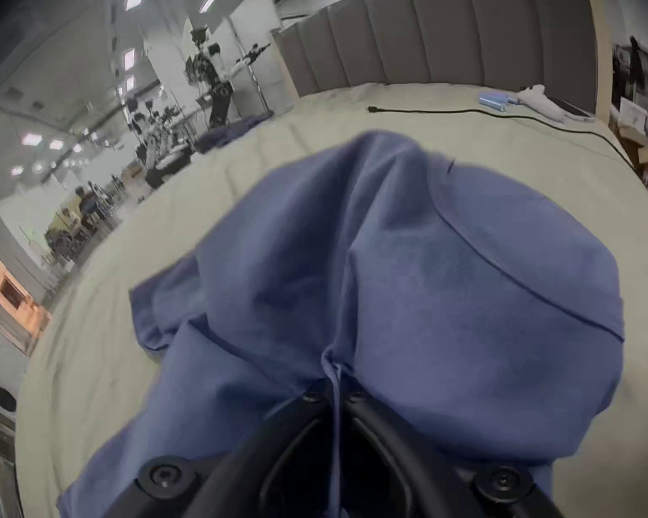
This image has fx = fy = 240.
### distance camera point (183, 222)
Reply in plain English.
The camera is separated from point (183, 222) by 0.33 meters.

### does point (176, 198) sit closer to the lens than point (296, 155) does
no

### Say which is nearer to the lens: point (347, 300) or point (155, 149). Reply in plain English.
Of point (347, 300) and point (155, 149), nearest the camera position is point (347, 300).

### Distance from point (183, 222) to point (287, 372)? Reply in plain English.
The distance of point (287, 372) from point (183, 222) is about 0.31 meters.

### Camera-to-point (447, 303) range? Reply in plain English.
The camera depth at point (447, 303) is 0.10 meters.

